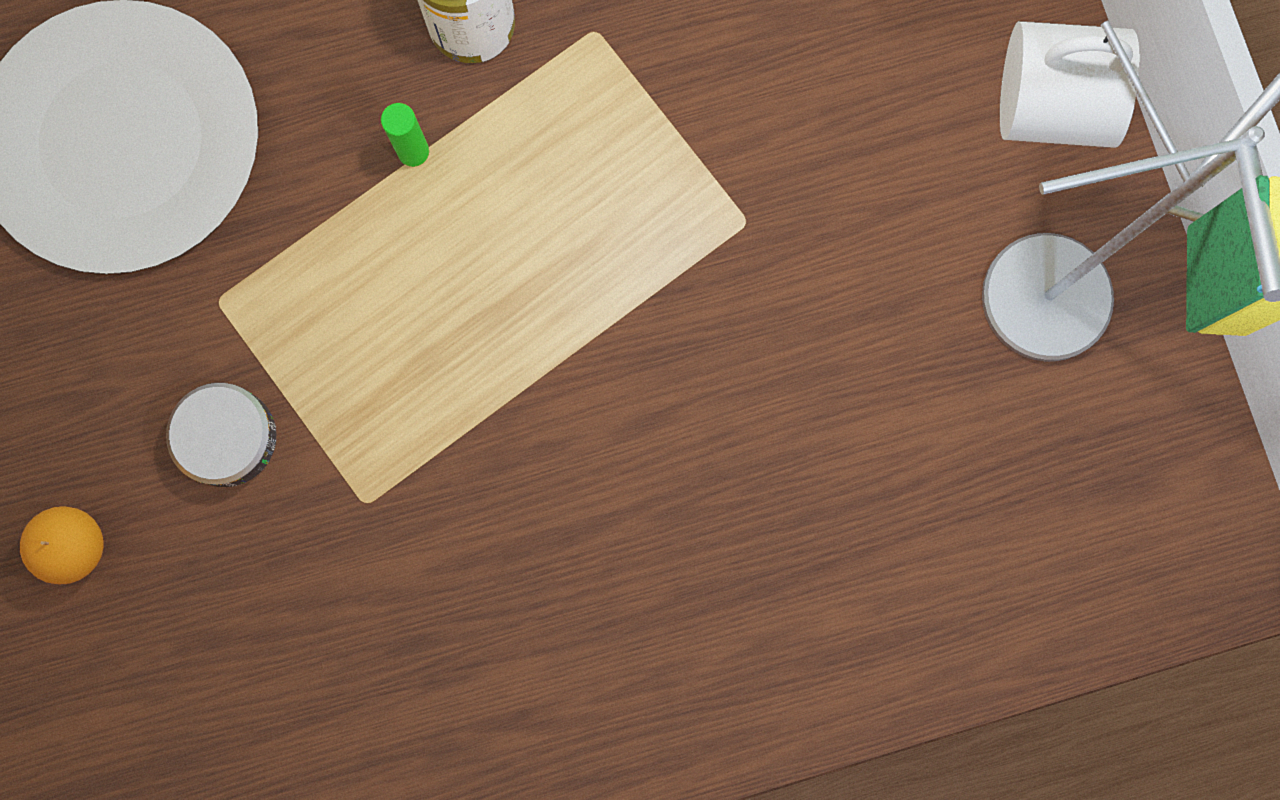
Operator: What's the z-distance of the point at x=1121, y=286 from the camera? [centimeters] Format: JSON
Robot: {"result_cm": 123.5}
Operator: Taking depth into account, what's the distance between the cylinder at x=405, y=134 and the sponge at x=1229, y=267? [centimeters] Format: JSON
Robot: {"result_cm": 64.8}
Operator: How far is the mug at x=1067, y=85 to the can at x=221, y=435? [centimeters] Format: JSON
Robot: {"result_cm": 71.3}
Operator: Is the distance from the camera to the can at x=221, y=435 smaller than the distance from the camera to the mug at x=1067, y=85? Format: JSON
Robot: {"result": false}
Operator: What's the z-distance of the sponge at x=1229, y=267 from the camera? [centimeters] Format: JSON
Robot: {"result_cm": 83.5}
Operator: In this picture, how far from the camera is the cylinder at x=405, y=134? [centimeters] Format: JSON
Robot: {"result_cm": 116.8}
